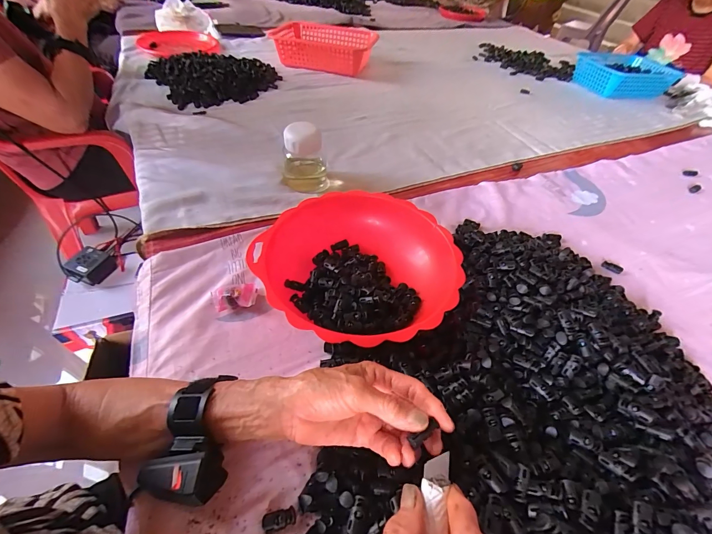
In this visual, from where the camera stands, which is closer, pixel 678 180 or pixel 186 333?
pixel 186 333

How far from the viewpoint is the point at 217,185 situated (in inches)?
22.59

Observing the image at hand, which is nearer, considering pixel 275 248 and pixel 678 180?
pixel 275 248

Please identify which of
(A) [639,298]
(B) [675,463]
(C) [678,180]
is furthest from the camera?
(C) [678,180]

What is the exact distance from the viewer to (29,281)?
1.060 meters

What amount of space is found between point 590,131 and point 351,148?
2.388 feet

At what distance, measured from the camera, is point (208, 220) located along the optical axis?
0.518m

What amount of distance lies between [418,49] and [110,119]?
1075 millimetres

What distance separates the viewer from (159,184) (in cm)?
57.2

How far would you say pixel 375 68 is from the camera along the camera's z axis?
1.074m

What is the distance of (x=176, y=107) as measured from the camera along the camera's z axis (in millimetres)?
742

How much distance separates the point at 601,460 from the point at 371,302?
0.845 ft

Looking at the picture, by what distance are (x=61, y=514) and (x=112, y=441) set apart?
6.49 inches

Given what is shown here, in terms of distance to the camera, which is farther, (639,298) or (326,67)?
(326,67)

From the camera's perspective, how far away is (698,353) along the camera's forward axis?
42.0cm

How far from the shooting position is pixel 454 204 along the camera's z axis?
0.595 m

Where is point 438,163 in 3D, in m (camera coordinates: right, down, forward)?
(0.175, -0.221, 0.688)

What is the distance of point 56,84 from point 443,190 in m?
0.772

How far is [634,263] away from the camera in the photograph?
51.8cm

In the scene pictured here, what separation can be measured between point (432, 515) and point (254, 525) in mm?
159

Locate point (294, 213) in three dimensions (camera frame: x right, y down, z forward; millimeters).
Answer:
(-84, -74, 446)

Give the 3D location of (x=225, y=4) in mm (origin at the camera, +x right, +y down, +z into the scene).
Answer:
(-535, -1081, 1332)

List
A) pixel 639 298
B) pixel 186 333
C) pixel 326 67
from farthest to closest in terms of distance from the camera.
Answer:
pixel 326 67, pixel 639 298, pixel 186 333
